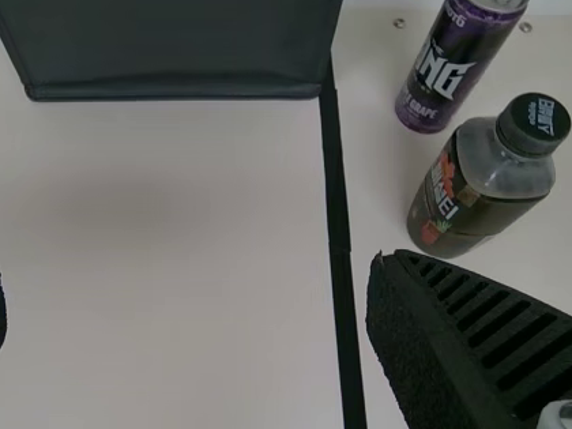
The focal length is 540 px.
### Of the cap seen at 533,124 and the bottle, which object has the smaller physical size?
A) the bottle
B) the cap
B

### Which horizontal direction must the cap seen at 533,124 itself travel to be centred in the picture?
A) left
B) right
A

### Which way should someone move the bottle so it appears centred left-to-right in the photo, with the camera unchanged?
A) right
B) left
B

